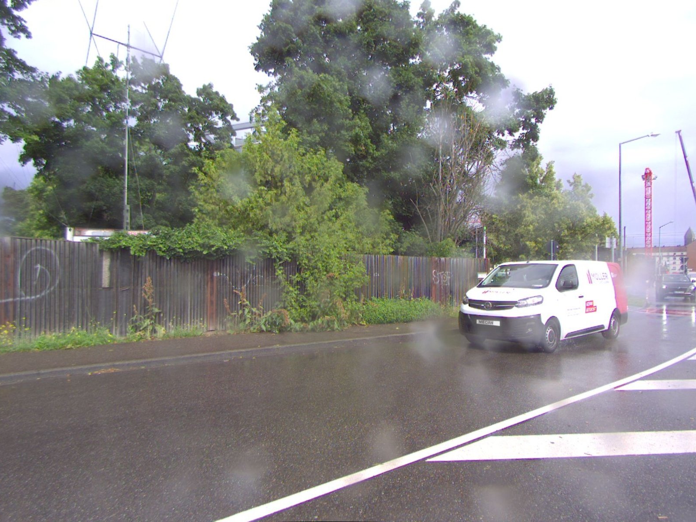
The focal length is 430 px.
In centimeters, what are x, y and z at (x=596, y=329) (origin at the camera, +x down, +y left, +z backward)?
(158, -593, -1047)

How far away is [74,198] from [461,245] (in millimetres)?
21372

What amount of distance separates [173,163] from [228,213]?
12393 millimetres

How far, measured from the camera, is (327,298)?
11.7 metres

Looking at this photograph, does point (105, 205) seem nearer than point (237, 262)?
No

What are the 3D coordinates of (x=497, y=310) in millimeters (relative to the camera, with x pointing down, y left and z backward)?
(1041, -3260, -9483)

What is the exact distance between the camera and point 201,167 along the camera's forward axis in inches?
533

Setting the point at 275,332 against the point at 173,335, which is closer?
the point at 173,335

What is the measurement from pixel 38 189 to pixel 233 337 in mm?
39529

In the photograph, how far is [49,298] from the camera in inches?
327

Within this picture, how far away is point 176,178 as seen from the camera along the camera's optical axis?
26182 mm

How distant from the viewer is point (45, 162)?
24.6 m

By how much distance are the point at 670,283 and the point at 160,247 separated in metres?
31.9

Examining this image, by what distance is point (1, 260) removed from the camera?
791 cm

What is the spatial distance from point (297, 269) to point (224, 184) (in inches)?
145

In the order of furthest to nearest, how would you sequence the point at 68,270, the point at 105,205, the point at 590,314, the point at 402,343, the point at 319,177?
the point at 105,205, the point at 319,177, the point at 402,343, the point at 590,314, the point at 68,270

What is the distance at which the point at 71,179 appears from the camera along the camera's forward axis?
2357 centimetres

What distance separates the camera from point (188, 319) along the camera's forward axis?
1003cm

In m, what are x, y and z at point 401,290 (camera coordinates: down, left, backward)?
(0.94, -1.74, -14.14)

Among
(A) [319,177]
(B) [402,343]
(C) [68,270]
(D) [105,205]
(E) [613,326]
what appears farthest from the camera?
(D) [105,205]

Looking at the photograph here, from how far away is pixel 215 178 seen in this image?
13.6 m

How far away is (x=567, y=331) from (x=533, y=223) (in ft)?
88.9

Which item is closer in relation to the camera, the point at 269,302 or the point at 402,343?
the point at 269,302
